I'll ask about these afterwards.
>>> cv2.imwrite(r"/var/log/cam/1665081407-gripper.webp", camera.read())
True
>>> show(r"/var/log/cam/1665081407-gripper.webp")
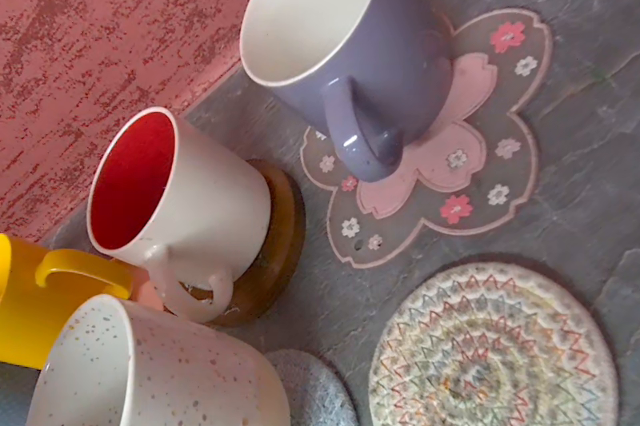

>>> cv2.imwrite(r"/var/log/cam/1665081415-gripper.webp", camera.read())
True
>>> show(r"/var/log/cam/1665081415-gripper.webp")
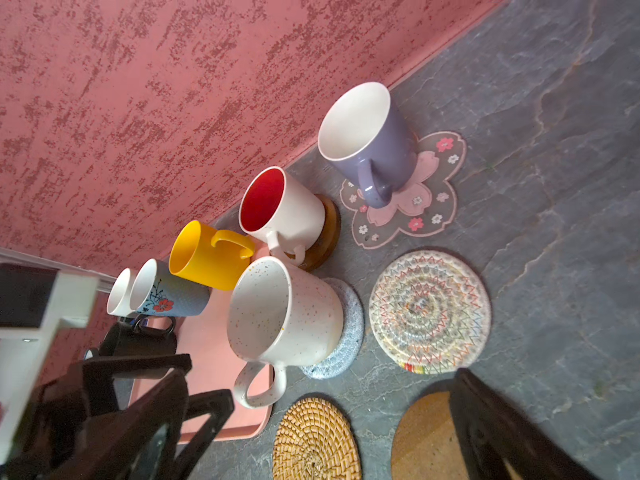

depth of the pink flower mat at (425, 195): 29.2 cm
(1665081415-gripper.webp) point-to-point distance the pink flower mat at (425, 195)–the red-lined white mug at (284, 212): 15.5 cm
